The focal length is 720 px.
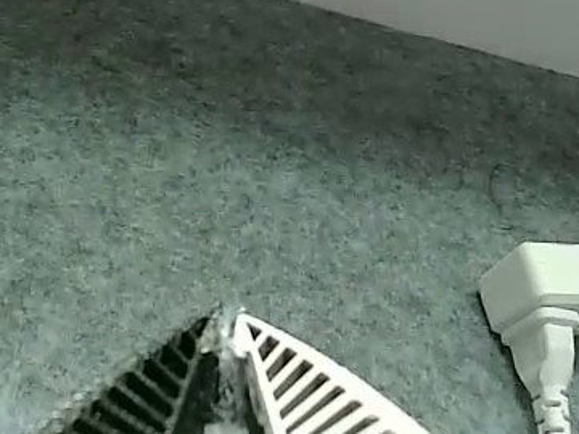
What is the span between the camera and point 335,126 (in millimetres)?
278

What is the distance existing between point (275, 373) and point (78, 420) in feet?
0.115

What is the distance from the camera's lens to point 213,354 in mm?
124

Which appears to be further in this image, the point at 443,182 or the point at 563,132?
the point at 563,132

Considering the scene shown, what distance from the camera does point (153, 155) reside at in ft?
0.786

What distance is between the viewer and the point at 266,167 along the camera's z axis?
25.2cm

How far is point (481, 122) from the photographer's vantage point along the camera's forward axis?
12.10 inches

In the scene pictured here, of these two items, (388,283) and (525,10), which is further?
(525,10)

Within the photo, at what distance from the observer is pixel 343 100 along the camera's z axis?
0.290 metres

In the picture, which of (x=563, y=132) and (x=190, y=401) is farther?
(x=563, y=132)

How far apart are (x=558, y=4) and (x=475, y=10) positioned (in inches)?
1.44

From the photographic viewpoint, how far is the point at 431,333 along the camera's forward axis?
227 mm

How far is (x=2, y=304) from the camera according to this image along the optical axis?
0.188 meters

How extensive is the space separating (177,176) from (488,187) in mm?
121

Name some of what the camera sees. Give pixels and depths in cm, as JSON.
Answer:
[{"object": "outlet block", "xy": [565, 286], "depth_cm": 21.6}]

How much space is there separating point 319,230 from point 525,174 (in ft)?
0.334

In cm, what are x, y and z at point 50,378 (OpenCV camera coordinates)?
(-5.9, 4.0, 17.9)

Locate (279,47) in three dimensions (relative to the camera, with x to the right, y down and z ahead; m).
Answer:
(-0.004, -0.070, 0.300)
